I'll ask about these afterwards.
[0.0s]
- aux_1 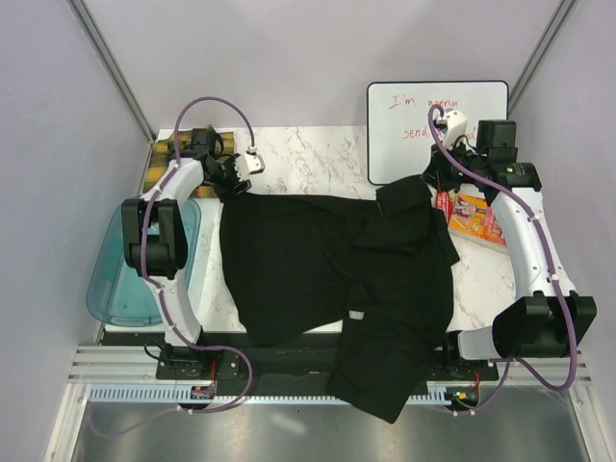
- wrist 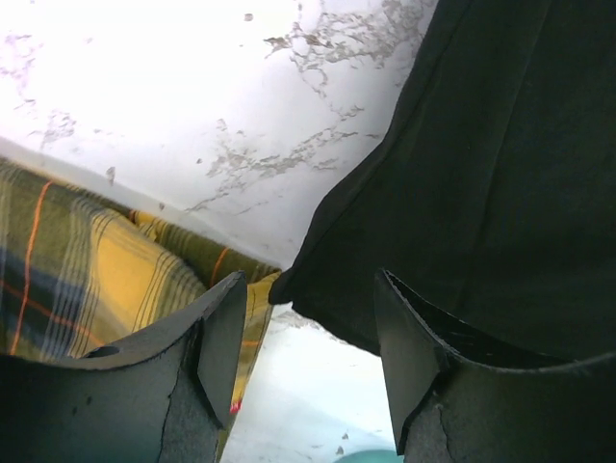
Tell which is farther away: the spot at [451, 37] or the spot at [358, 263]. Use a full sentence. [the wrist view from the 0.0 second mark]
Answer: Of the spot at [451, 37] and the spot at [358, 263], the camera is farther from the spot at [358, 263].
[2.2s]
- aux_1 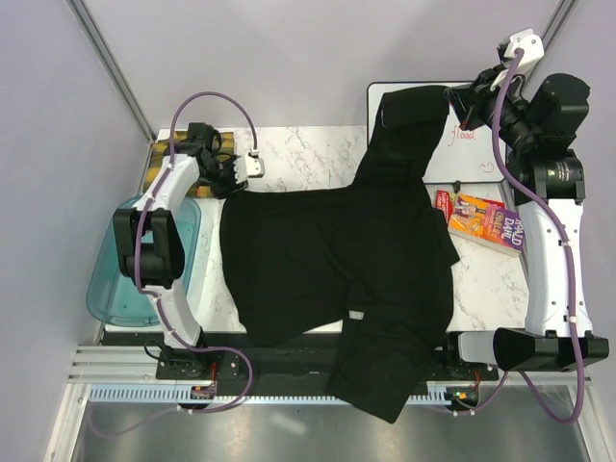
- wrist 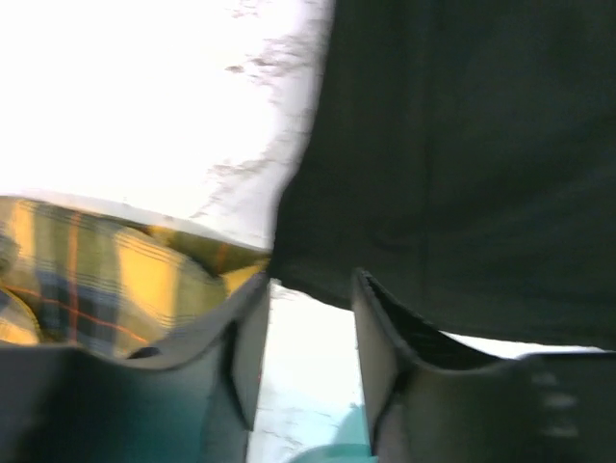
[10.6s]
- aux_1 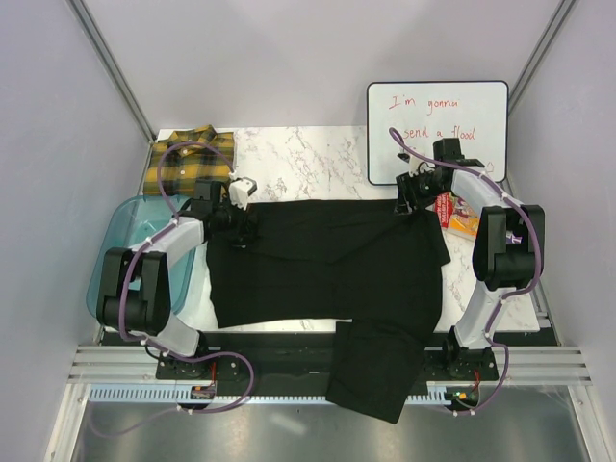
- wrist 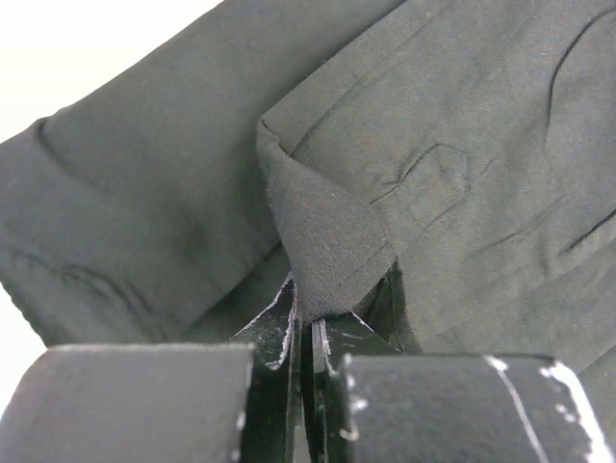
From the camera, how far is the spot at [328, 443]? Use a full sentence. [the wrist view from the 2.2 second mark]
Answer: The z-distance from the camera to the spot at [328, 443] is 12.1 inches.
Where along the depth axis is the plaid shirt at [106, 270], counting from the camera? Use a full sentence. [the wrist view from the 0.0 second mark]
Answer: The camera's distance to the plaid shirt at [106, 270] comes out to 8.1 inches.
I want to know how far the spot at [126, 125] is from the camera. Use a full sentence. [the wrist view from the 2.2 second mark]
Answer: The range from the camera to the spot at [126, 125] is 10.4 inches.
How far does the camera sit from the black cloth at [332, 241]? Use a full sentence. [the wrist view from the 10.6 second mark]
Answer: Looking through the camera, the black cloth at [332, 241] is about 4.3 inches away.
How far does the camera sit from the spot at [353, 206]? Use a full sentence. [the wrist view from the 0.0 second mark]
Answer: Looking through the camera, the spot at [353, 206] is about 7.8 inches away.
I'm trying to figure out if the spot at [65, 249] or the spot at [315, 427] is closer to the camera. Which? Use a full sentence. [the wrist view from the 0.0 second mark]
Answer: Of the spot at [315, 427] and the spot at [65, 249], the one nearer the lens is the spot at [65, 249].
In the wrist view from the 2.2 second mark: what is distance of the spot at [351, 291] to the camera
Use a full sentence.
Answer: The distance from the camera to the spot at [351, 291] is 9.6 inches.
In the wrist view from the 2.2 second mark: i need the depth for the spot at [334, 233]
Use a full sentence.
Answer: Seen from the camera, the spot at [334, 233] lies at a depth of 9.3 inches.
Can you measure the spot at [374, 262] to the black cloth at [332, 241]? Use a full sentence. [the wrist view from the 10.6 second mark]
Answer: Going straight from the spot at [374, 262] to the black cloth at [332, 241] covers 0.6 inches.
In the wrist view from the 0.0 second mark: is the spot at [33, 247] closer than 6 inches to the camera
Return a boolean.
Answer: False
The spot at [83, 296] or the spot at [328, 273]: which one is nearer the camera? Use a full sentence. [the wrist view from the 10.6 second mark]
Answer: Of the two, the spot at [83, 296] and the spot at [328, 273], the one nearest the camera is the spot at [328, 273].
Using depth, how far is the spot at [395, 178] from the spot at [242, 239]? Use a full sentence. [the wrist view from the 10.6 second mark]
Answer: Measured point to point, the spot at [395, 178] and the spot at [242, 239] are 3.0 inches apart.
